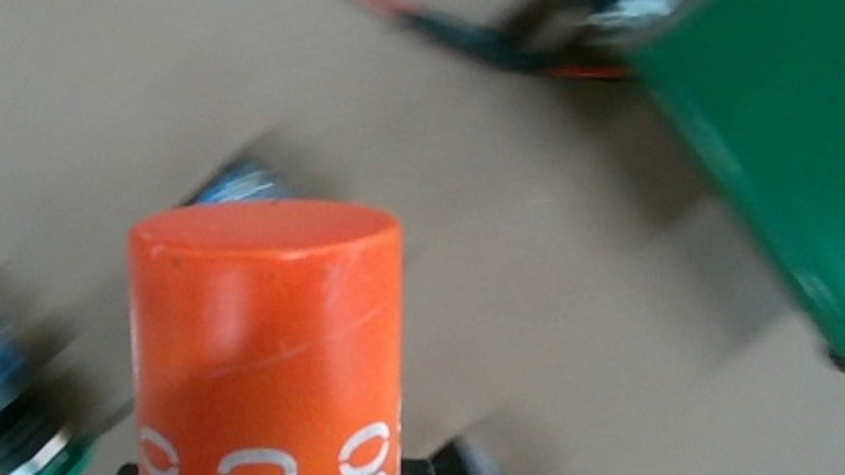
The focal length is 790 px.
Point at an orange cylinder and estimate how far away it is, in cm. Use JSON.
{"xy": [263, 302], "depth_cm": 11.0}
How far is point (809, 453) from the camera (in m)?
0.372
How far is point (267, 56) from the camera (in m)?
0.287
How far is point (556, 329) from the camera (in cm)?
33.4
